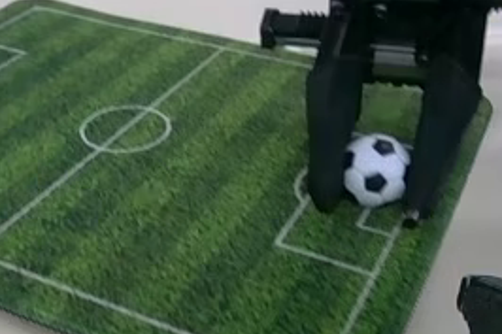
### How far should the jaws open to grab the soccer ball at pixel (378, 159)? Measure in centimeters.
1.7 cm

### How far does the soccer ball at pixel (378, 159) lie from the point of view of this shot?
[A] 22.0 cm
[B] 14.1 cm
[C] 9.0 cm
A

